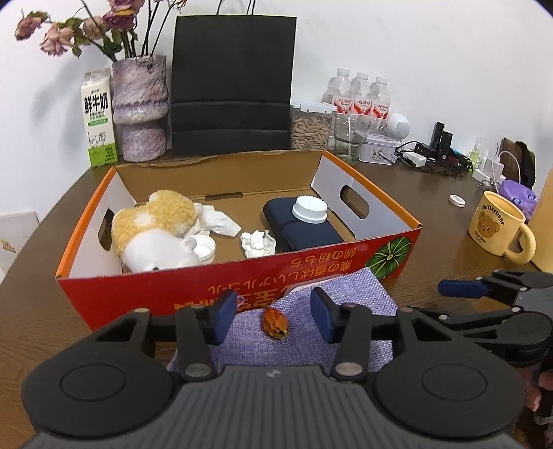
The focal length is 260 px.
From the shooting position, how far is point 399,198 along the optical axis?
44.9 cm

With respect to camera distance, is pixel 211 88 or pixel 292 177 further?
pixel 211 88

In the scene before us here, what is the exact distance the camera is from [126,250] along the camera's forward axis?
0.22 metres

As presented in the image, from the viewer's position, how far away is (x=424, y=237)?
1.134 feet

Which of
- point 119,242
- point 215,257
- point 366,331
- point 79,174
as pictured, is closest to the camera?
point 366,331

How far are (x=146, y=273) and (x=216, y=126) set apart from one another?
43.5 centimetres

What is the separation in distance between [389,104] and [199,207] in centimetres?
60.4

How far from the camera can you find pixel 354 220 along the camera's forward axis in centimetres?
33.1

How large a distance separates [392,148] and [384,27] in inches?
14.40

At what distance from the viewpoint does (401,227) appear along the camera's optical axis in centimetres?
25.5

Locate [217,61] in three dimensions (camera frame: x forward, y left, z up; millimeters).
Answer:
(433, 115, 342)

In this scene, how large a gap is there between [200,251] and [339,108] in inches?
20.38

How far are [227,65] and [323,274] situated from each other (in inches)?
17.99

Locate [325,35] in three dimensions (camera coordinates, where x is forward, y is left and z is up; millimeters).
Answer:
(512, -130, 502)

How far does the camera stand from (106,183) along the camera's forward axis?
270 mm

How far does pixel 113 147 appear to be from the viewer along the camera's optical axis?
49.8cm

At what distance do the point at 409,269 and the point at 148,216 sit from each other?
30.1 cm

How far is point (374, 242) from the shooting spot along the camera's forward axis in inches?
8.31

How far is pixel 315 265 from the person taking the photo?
0.661 feet

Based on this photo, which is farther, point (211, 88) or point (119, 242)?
point (211, 88)

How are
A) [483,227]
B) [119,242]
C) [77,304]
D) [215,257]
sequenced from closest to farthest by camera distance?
[77,304]
[119,242]
[215,257]
[483,227]

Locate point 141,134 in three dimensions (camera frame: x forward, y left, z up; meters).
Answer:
(0.482, 0.291, 0.210)

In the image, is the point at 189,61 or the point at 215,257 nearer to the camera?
the point at 215,257
